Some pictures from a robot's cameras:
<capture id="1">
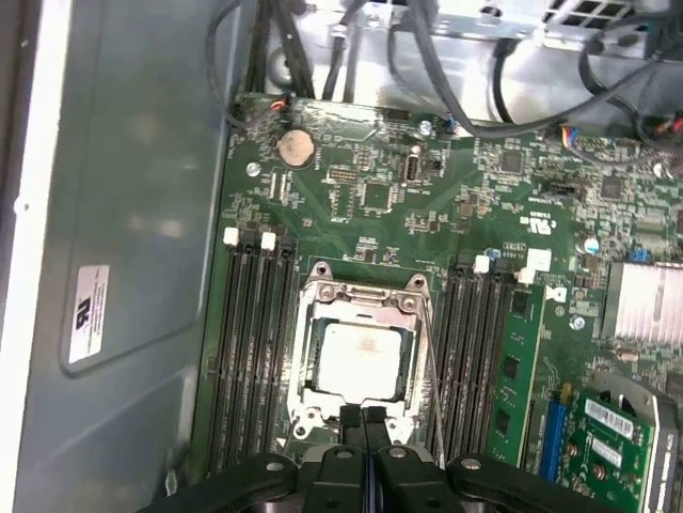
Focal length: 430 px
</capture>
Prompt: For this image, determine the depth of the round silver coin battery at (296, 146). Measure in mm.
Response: ~236 mm

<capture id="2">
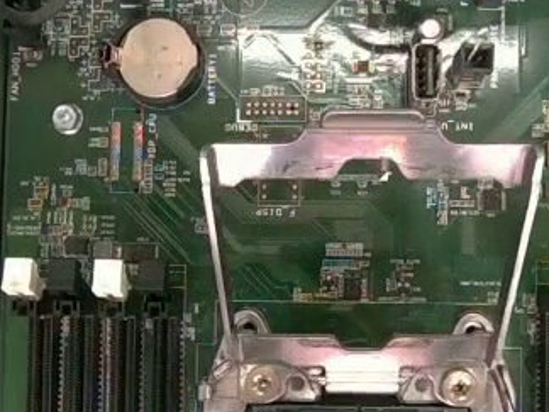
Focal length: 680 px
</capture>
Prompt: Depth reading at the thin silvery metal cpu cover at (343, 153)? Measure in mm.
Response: ~165 mm

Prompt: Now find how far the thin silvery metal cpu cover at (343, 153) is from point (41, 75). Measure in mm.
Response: ~79 mm

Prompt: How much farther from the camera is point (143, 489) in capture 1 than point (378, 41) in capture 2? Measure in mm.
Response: 30 mm

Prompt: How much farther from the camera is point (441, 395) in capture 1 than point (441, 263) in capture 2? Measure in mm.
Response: 77 mm

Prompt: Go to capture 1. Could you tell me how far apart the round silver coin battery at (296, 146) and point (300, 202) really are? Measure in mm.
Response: ~31 mm

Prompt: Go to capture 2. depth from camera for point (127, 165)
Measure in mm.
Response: ~172 mm

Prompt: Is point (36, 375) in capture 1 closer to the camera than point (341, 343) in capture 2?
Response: yes

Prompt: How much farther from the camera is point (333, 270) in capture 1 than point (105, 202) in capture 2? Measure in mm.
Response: 71 mm

